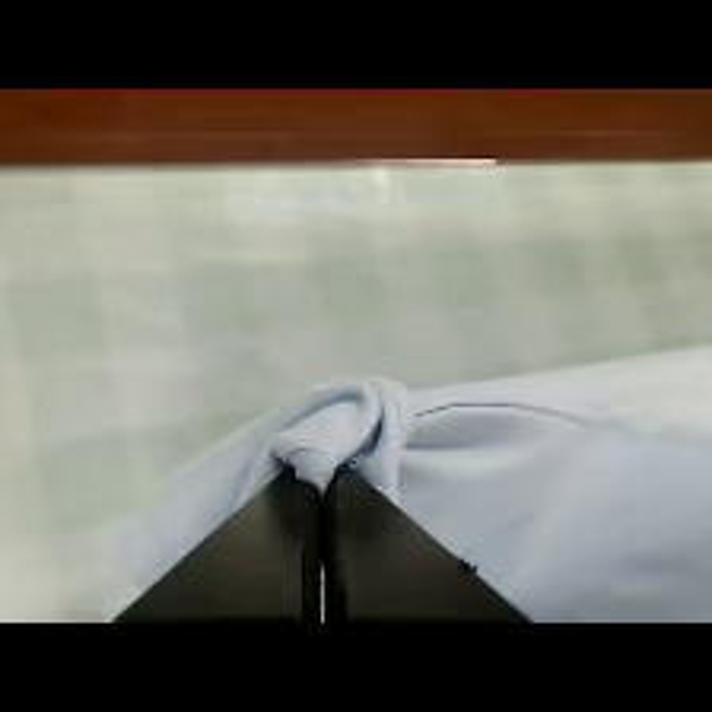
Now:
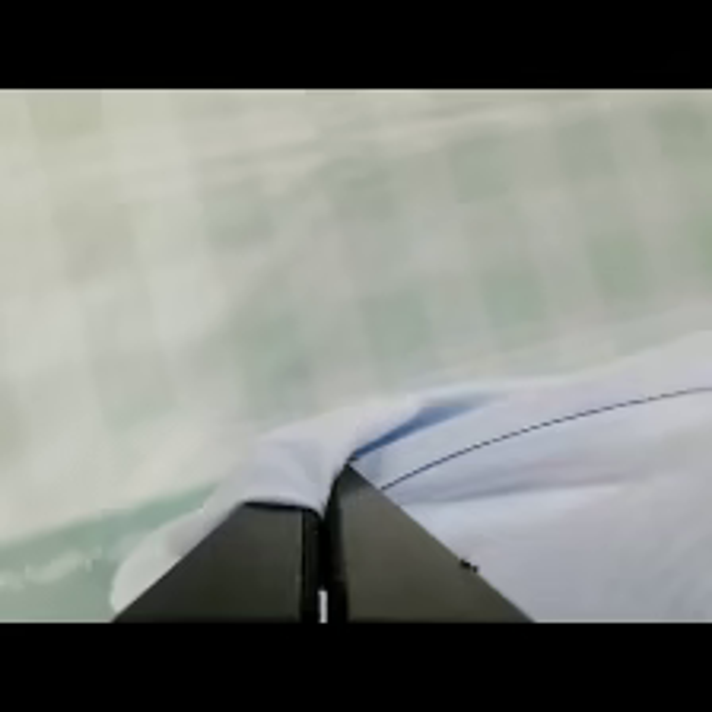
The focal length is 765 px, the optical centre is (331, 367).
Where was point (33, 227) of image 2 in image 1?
out of view
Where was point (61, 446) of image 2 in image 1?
out of view
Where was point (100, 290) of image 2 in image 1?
out of view
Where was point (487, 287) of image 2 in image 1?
out of view
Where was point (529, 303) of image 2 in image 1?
out of view
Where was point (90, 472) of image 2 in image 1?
out of view
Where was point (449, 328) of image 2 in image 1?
out of view
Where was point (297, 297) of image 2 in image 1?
out of view
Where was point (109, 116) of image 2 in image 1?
out of view
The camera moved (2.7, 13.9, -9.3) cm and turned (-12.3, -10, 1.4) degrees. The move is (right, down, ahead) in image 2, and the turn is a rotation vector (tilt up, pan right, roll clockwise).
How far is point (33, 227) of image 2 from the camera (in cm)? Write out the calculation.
Match in image 1: out of view, so can't triangulate
Depth ≈ 41.2 cm
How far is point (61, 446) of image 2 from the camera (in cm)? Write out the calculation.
Match in image 1: out of view, so can't triangulate
Depth ≈ 40.0 cm
